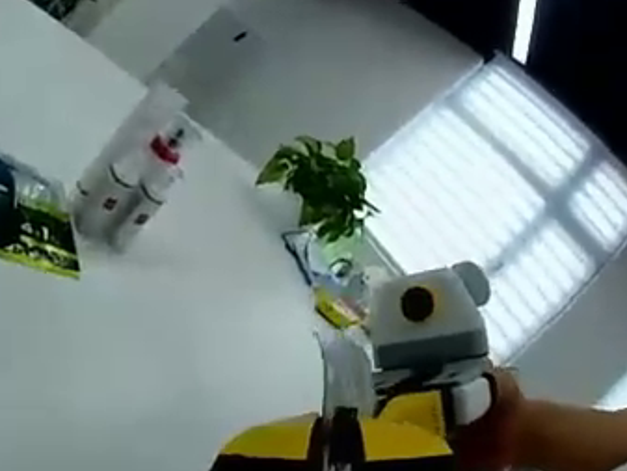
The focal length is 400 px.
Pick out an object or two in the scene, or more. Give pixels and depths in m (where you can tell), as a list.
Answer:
- green packet [28, 216]: 0.322 m
- skincare bottles [127, 168]: 0.389 m
- thin pale sachet [345, 378]

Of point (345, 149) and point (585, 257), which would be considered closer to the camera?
point (345, 149)

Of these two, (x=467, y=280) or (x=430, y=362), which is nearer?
(x=430, y=362)

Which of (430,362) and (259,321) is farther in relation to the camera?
(259,321)

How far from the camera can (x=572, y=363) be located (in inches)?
84.52

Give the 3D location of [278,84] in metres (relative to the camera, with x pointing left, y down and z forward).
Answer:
(0.298, -1.231, 3.053)

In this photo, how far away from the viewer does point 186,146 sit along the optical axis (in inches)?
17.58

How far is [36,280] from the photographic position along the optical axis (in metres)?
0.28

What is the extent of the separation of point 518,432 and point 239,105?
126.13 inches

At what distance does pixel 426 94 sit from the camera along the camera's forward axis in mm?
2737

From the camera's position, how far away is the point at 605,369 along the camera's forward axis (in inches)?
80.89

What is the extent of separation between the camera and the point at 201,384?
38.7 centimetres

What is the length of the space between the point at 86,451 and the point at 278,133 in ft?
9.58

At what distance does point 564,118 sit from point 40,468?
3.26 meters

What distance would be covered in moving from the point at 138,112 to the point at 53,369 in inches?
10.68

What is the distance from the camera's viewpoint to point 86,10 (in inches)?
86.74

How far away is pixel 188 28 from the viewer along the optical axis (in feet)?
8.67

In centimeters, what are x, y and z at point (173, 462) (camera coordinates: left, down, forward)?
(11.6, 18.5, 27.0)
